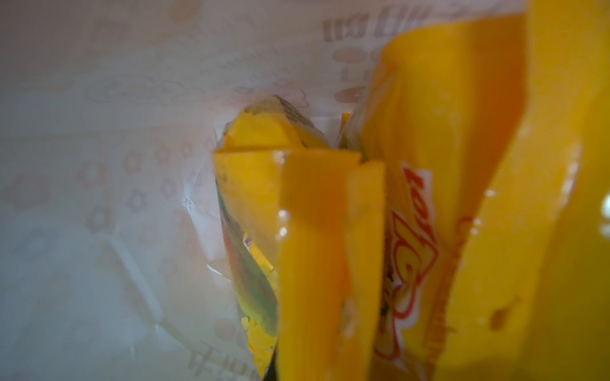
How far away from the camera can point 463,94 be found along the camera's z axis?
0.051m

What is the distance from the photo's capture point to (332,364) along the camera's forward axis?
0.182 ft

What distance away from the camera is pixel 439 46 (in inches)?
2.10

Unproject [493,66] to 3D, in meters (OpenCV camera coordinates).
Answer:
(0.045, -0.027, 0.049)

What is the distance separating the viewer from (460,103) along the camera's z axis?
51 mm

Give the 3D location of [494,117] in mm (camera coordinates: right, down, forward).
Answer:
(44, -15, 49)

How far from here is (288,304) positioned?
0.053 m

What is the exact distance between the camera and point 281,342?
0.175 feet

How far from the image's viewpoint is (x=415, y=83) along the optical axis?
0.055m

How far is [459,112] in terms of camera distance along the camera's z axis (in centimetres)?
5.1

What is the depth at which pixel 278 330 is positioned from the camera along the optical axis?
0.175 feet
